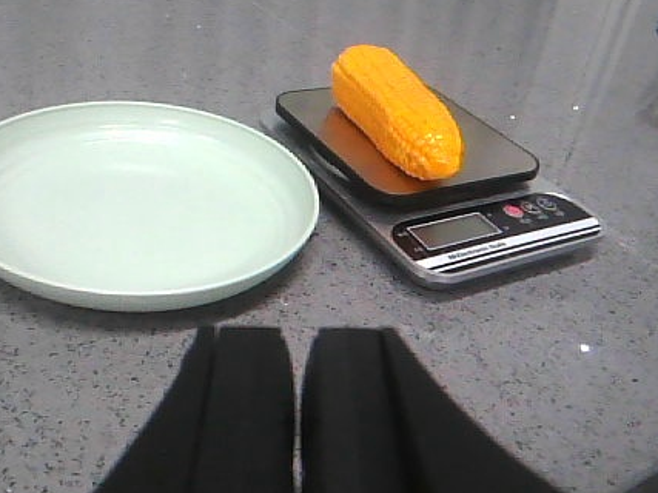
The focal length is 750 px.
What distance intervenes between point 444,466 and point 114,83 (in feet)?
1.779

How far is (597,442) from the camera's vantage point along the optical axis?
1.113ft

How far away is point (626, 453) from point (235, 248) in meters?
0.208

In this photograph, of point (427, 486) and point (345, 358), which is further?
point (345, 358)

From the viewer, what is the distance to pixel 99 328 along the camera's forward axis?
34.4 cm

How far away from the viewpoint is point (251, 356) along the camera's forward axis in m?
0.105

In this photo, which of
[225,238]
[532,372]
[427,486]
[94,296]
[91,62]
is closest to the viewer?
[427,486]

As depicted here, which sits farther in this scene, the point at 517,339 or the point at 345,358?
the point at 517,339

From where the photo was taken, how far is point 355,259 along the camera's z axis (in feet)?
1.390

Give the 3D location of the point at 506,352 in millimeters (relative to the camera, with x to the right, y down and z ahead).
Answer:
(87, 52, 379)

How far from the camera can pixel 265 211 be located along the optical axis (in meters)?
0.432

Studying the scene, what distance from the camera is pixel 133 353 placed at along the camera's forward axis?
0.334m

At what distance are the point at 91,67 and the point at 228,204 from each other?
0.764 ft

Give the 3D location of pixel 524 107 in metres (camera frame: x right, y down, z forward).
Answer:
(0.171, -0.122, 0.661)

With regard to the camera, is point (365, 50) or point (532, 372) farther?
point (365, 50)

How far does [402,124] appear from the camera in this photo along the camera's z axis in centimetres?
43.2

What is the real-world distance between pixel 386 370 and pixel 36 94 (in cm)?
49.7

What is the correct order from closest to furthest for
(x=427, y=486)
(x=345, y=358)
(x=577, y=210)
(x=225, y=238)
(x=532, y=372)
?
1. (x=427, y=486)
2. (x=345, y=358)
3. (x=532, y=372)
4. (x=225, y=238)
5. (x=577, y=210)

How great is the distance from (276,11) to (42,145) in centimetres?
40.6

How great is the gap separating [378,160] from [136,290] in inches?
7.20

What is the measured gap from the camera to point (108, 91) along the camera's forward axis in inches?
21.97

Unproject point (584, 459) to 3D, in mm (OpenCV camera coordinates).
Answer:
(108, 90, 330)

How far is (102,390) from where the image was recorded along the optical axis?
31.5 centimetres
